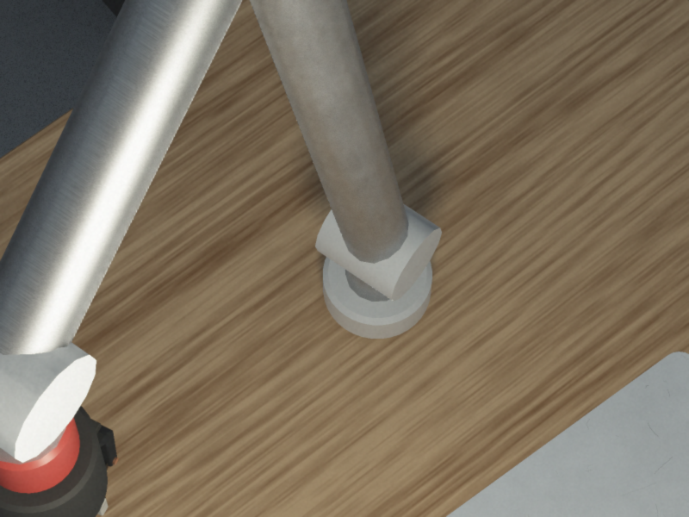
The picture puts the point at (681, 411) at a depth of 1.61 m.
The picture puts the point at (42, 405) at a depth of 1.03 m.
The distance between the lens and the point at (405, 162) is 1.69 m.
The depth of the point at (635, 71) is 1.72 m.
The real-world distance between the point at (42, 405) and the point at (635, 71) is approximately 0.81 m.
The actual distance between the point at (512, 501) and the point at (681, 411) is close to 0.14 m.
